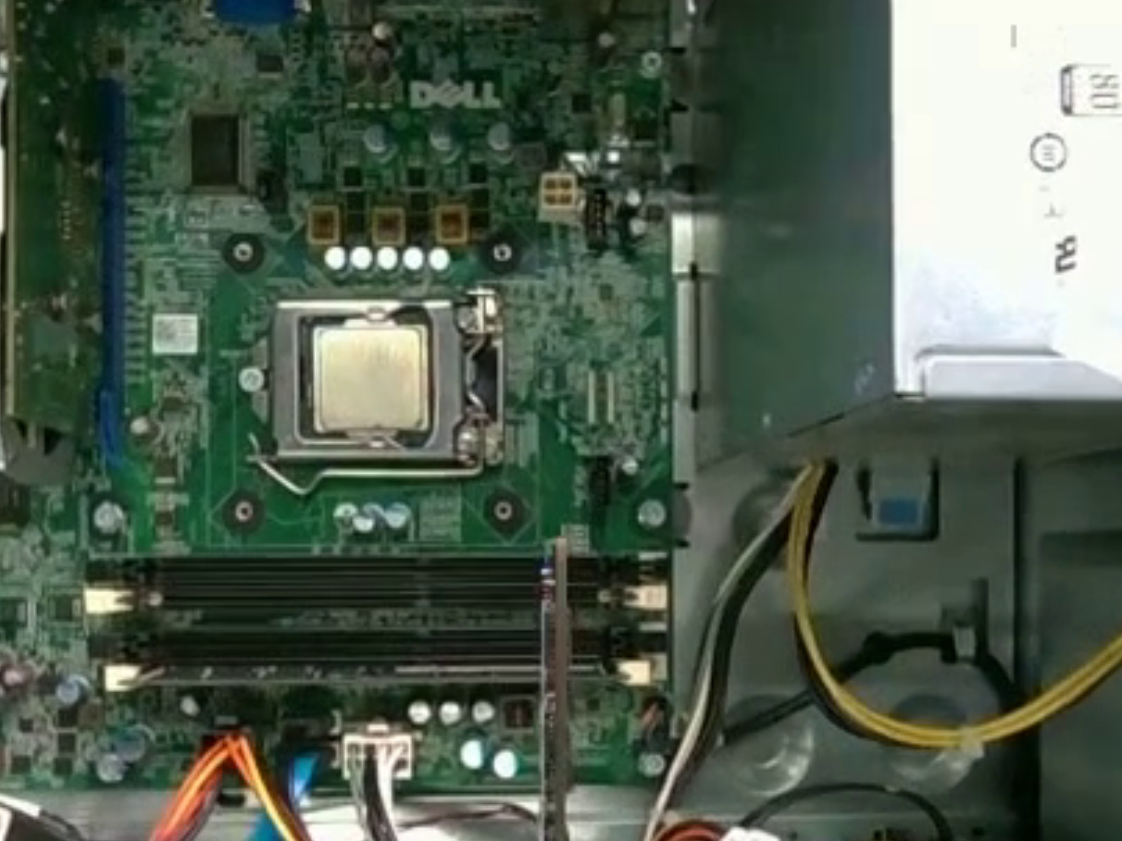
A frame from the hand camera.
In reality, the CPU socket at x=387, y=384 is 4.6 cm wide.
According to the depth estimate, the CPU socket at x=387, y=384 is 31.3 cm from the camera.
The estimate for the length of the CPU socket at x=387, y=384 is 6.5 cm.
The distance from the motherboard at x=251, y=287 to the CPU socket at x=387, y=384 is 4.9 cm.
